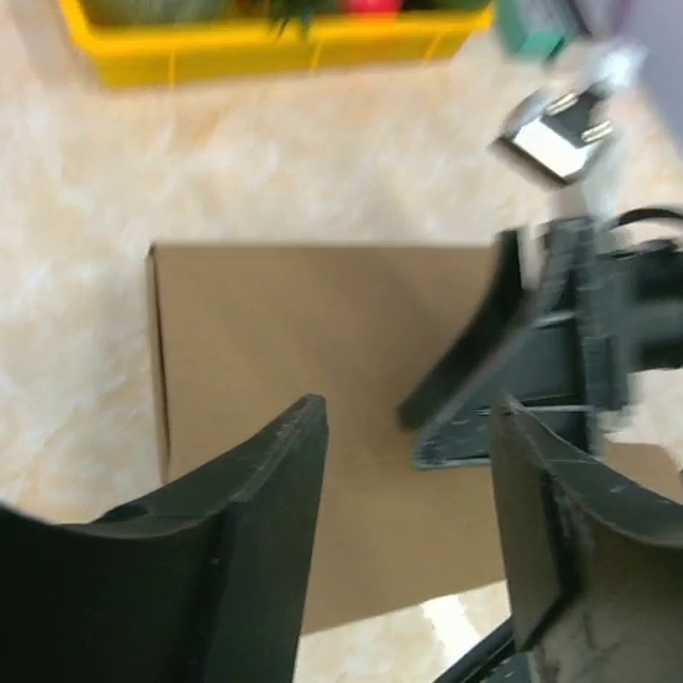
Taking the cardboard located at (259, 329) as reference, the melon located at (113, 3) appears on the left side in the photo.
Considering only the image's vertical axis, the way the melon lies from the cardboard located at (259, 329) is up.
